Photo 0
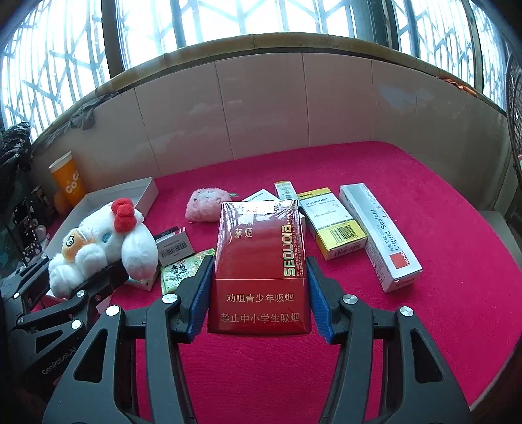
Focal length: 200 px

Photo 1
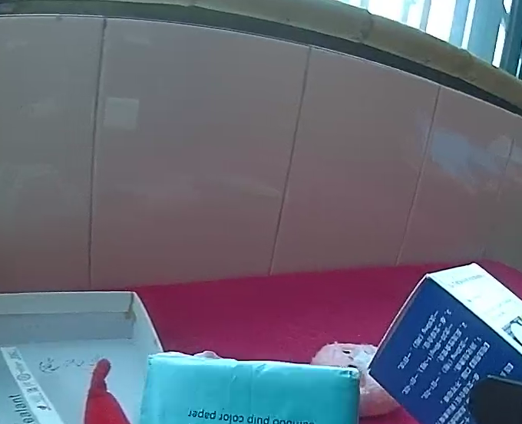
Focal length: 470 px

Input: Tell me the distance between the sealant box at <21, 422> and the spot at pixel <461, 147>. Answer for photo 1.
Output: Approx. 59.5 cm.
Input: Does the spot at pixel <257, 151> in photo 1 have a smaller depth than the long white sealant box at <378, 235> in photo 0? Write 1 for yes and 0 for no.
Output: 0
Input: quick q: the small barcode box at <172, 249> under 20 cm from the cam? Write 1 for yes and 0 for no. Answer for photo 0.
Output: 0
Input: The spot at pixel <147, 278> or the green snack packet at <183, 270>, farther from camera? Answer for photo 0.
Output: The green snack packet at <183, 270>.
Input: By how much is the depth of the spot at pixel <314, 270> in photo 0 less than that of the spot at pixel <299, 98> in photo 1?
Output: 36.4 cm.
